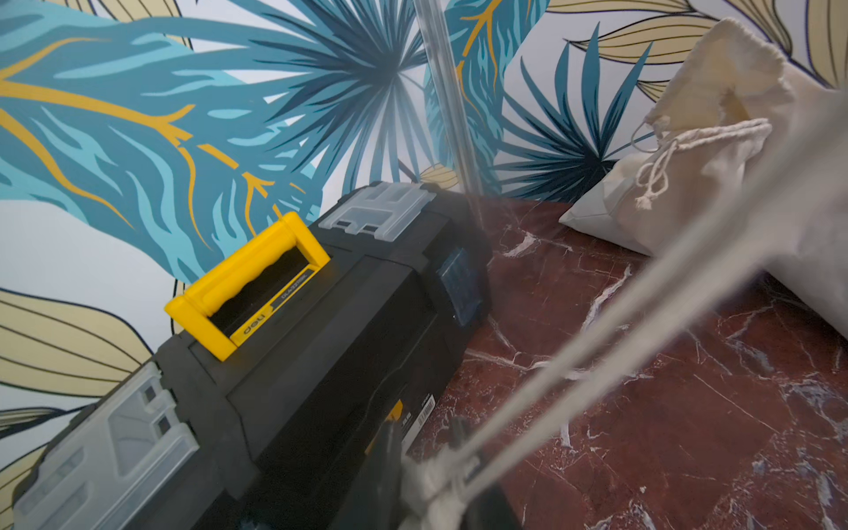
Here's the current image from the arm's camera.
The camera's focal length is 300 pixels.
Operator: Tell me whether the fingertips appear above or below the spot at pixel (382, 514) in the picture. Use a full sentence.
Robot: The fingertips appear above the spot at pixel (382, 514) in the picture.
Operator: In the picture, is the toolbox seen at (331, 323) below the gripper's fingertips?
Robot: No.
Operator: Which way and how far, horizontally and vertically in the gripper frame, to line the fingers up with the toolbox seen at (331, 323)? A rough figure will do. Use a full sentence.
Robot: The gripper should go 7 cm to the left and 6 cm down.
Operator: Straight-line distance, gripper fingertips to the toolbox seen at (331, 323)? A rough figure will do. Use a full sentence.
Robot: The gap from the gripper tips to the toolbox is around 15 cm.
